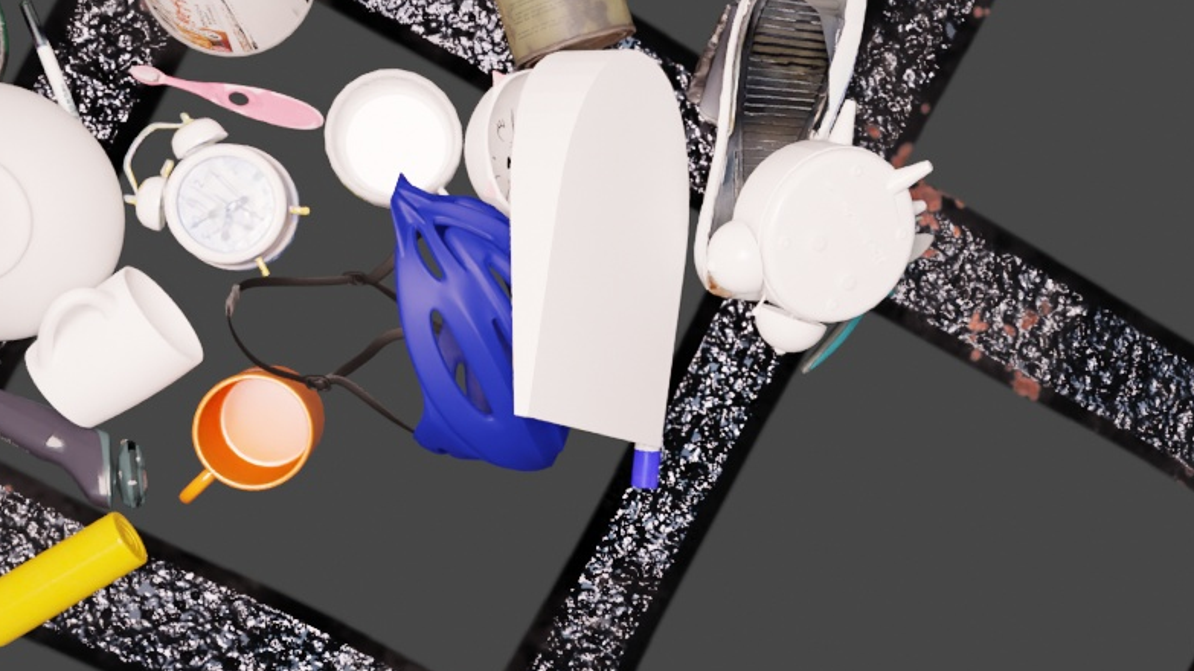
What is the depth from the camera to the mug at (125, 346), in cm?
94.3
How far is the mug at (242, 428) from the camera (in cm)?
96.8
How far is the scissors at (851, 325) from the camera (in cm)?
106.5
